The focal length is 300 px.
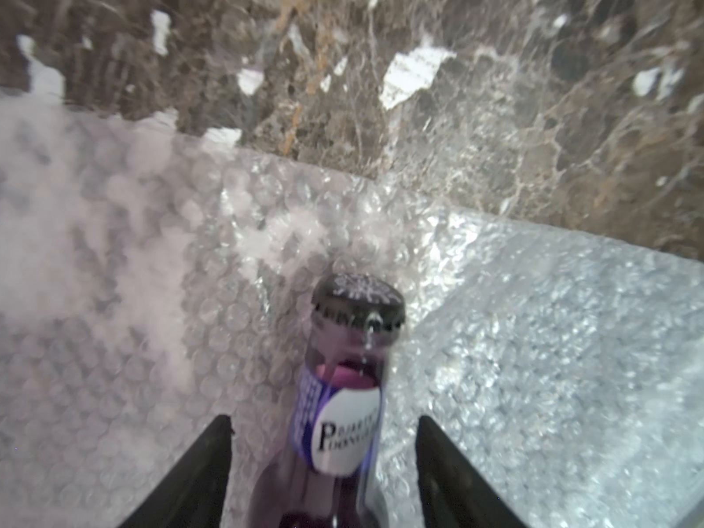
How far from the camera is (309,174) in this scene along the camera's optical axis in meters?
0.10

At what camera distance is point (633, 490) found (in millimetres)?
159

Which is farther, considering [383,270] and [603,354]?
[603,354]

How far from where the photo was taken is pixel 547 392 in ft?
0.46

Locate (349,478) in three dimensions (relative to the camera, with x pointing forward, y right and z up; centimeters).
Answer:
(8.7, -0.1, -5.9)

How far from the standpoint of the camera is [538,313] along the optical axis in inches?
5.05

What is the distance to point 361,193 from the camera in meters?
0.11

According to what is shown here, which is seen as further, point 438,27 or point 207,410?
point 207,410

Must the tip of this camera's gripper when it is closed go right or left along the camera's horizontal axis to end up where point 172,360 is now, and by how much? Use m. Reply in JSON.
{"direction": "left", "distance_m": 0.065}

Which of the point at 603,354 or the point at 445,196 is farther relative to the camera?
the point at 603,354

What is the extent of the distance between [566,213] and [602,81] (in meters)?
0.04

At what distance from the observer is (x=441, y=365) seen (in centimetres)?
13.0

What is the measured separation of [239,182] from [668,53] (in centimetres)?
14.8

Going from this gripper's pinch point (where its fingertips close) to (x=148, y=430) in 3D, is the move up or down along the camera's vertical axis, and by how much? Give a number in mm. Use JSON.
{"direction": "down", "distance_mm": 19}

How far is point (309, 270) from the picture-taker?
11.3cm

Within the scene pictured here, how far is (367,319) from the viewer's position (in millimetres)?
82

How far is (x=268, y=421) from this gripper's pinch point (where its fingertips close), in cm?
4.6

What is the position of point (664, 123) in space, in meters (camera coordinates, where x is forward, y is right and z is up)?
(0.114, 0.107, 0.046)

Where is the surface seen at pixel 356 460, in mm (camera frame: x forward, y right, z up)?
(87, 1, -54)

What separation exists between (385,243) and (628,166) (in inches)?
3.53

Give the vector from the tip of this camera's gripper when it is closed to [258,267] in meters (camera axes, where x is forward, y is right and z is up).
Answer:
(0.016, -0.027, 0.049)

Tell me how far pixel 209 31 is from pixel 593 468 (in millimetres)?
235

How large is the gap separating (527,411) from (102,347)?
0.606 ft

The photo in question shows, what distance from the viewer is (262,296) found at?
0.11 metres

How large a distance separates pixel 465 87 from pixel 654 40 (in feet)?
0.20
